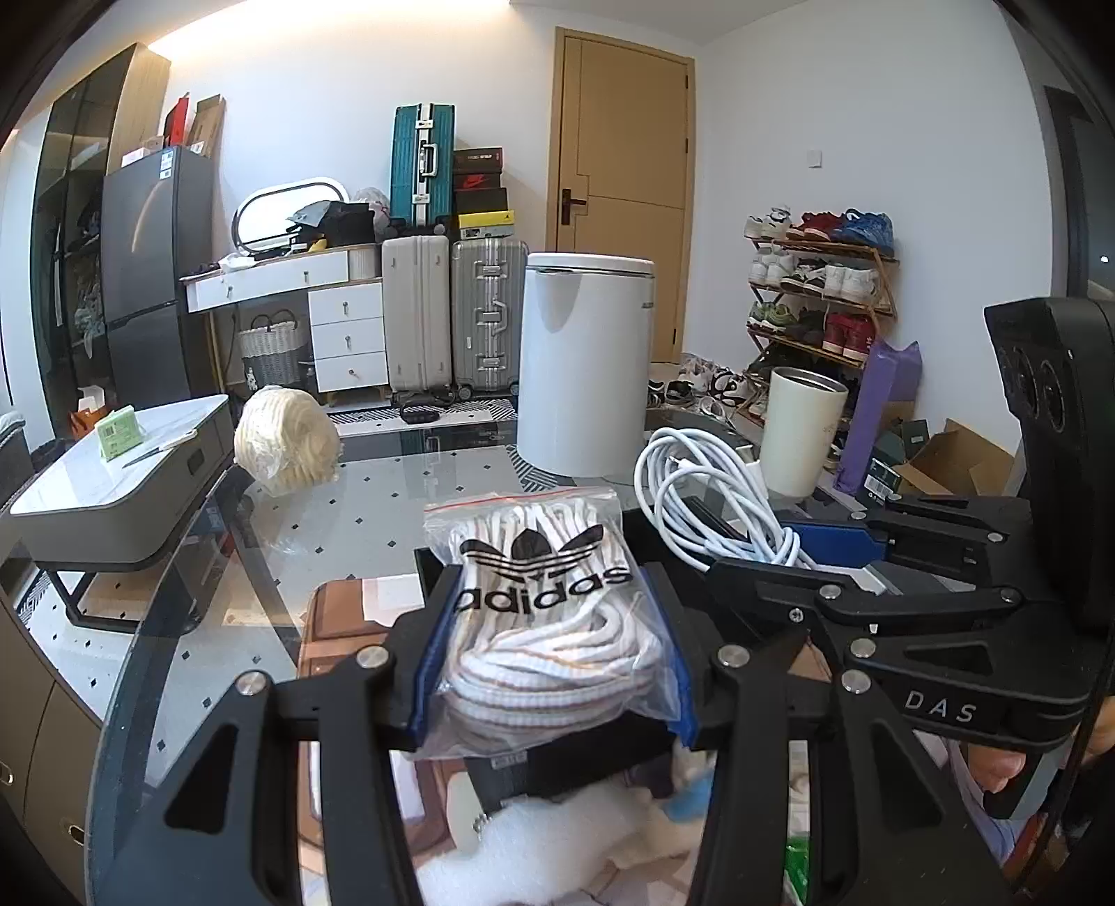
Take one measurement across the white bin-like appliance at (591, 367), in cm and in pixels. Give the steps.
True size ≈ 13.1 cm
Edges: (520, 363), (647, 371)
Size in pixels = √((647 − 520)² + (371 − 363)²) = 127 px
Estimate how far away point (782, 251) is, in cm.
146.1
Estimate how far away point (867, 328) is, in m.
1.175
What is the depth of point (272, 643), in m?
0.220
